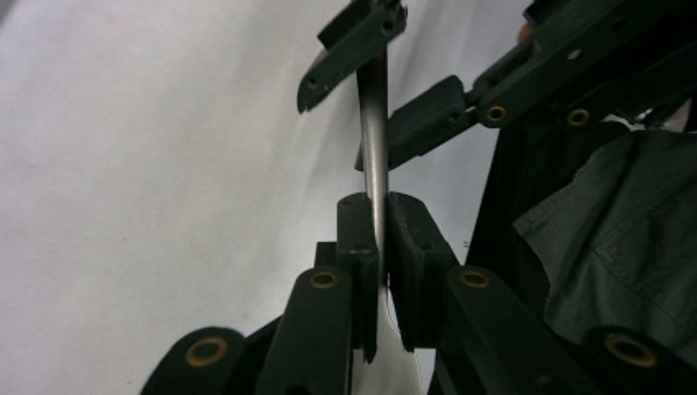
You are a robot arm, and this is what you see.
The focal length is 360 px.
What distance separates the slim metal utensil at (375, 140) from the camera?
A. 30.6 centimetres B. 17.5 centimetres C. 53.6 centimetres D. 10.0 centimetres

D. 10.0 centimetres

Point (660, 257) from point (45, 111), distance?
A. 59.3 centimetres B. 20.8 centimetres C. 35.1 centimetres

C. 35.1 centimetres

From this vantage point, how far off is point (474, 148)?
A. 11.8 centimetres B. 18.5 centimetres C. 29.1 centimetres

B. 18.5 centimetres

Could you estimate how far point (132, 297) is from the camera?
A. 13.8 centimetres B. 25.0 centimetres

A. 13.8 centimetres

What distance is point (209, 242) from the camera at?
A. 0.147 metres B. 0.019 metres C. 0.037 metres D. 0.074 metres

A. 0.147 metres

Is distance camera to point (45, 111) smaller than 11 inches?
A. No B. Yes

B. Yes

